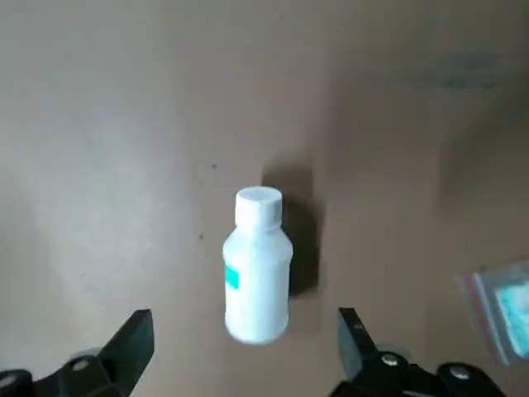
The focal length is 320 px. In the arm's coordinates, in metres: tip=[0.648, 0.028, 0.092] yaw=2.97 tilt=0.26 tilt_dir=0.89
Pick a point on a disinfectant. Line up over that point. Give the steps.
Disinfectant: at (258, 285)
Going straight down, the gripper lands at: (260, 266)
Gap right in the image: about -0.002 m
Gap up in the image: about -0.014 m
Image right, in the arm's axes = (cos(yaw), sin(yaw)) = (cos(2.97), sin(2.97)) = (-0.985, 0.171)
Image up, in the arm's axes = (-sin(yaw), cos(yaw)) = (-0.171, -0.985)
Move = gap right * image right + gap up * image up = -0.002 * (-0.985, 0.171) + (-0.014) * (-0.171, -0.985) = (0.004, 0.013) m
Goal = tip + move = (0.648, 0.028) + (0.004, 0.013) = (0.652, 0.041) m
Distance to move = sqrt(0.004^2 + 0.013^2) = 0.014 m
Lined up before the move (within 0.02 m)? 0.014 < 0.02, so yes
